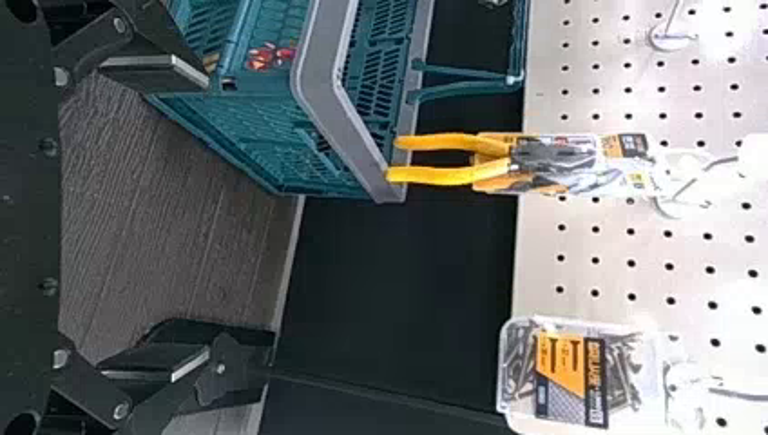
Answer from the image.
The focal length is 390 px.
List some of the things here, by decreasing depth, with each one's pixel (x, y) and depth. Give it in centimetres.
white pegboard: [593, 66]; 40.0 cm
metal pegboard hook: [671, 35]; 38.0 cm
teal plastic basket: [252, 118]; 30.8 cm
yellow handled pliers: [491, 169]; 29.5 cm
clear box of screws: [567, 376]; 25.1 cm

